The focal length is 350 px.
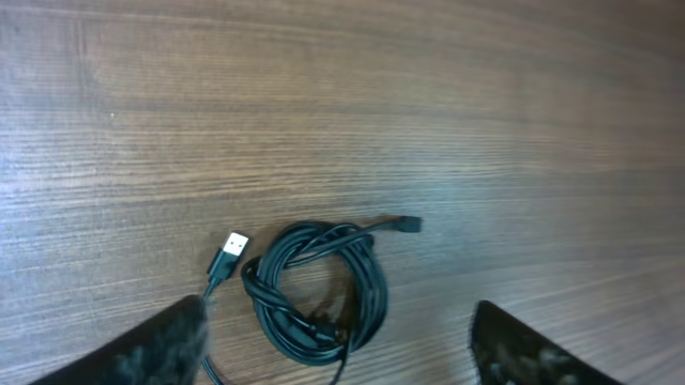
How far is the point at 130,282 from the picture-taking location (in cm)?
19.9

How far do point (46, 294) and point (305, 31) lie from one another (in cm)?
22.1

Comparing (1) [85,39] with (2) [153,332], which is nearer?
(2) [153,332]

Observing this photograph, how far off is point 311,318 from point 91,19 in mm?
225

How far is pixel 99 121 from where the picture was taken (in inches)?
7.61

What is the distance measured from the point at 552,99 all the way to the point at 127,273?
388 mm

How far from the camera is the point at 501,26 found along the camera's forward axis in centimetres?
31.6

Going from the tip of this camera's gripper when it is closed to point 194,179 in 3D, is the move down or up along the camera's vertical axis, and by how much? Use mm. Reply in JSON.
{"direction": "up", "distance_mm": 43}

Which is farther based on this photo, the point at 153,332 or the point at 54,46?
the point at 54,46

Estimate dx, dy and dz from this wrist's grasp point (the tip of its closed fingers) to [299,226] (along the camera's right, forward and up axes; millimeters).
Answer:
(-27, 129, 13)

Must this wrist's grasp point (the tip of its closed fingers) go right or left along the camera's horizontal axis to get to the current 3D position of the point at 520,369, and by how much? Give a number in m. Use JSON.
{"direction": "right", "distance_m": 0.038}

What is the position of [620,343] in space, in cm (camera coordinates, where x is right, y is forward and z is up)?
(31.2, 38.6, -16.9)

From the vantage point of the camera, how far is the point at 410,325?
0.274 metres

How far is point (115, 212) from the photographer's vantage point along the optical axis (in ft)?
0.643

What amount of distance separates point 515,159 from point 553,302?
0.490 feet

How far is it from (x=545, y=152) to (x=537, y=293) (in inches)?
5.42

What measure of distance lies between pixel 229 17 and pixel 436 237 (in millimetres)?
221

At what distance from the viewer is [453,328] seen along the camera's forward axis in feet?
0.957

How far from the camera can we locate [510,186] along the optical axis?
12.54 inches

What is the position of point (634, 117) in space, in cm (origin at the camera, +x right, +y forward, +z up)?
(33.8, 39.8, 8.9)

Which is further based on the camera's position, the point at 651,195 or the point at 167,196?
the point at 651,195

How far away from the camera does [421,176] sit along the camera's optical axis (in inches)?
10.98

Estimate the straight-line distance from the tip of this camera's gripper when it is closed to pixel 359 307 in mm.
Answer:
150

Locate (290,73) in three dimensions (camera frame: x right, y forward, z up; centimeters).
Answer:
(-3.6, 23.7, 8.2)

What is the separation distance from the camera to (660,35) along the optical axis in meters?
0.420

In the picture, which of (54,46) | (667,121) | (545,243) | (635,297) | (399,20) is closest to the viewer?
(54,46)

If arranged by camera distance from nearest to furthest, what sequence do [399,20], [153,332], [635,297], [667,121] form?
[153,332], [399,20], [635,297], [667,121]
